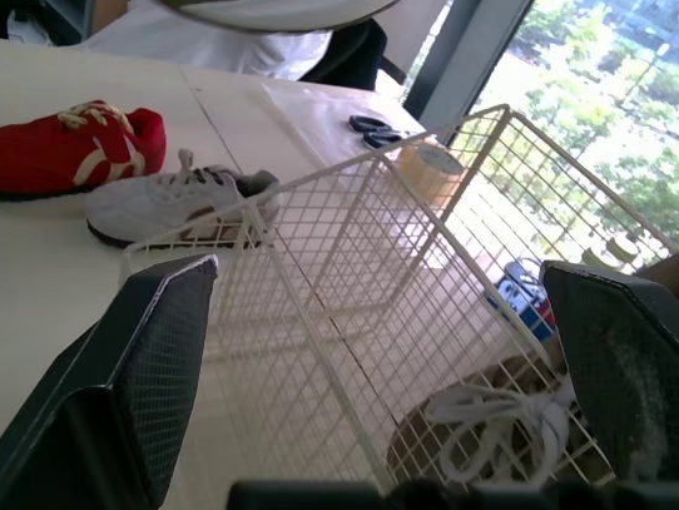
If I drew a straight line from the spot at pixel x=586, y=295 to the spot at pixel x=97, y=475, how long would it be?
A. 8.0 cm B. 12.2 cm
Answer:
A.
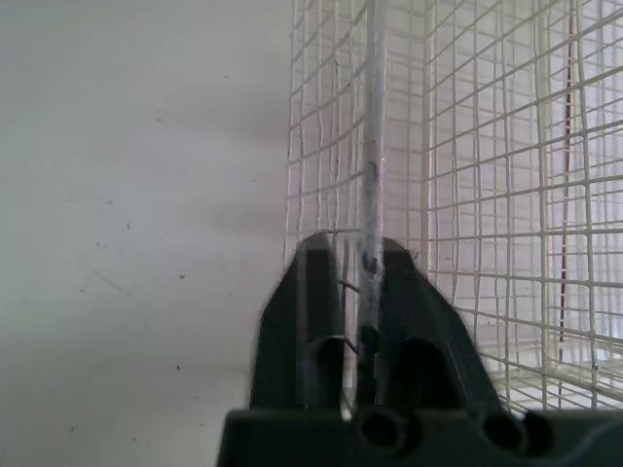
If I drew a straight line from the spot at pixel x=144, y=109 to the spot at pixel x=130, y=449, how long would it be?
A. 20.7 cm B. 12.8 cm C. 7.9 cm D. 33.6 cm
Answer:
B.
